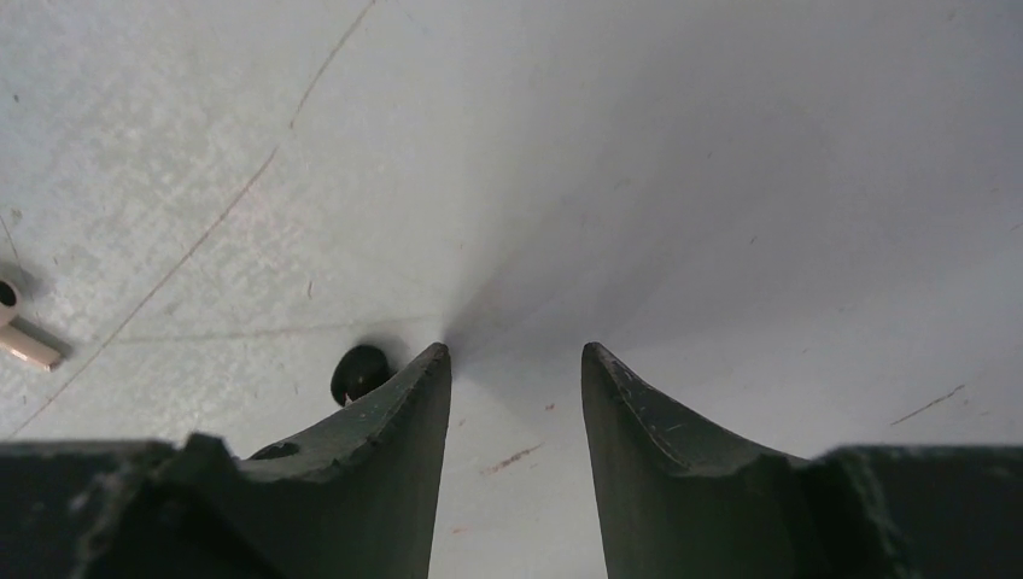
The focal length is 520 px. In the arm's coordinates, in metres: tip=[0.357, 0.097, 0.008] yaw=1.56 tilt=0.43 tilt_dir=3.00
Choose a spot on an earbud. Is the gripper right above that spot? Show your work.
Earbud: pixel (19, 344)
Going straight down, the gripper lands at: (512, 345)
Gap right in the picture ≈ -0.132 m
Gap up in the picture ≈ 0.011 m
Picture right, in the arm's axes = (cos(yaw), sin(yaw)) = (cos(1.56), sin(1.56)) = (0.011, 1.000)
Picture up, in the arm's axes = (-sin(yaw), cos(yaw)) = (-1.000, 0.011)
Move = gap right · picture right + gap up · picture up = -0.132 · (0.011, 1.000) + 0.011 · (-1.000, 0.011) = (-0.012, -0.132) m
New position = tip + move = (0.357, 0.097) + (-0.012, -0.132) = (0.345, -0.035) m
Distance to move = √((-0.012)² + (-0.132)²) = 0.133 m
Lined up (within 0.02 m)? 0.133 ≥ 0.02, so no
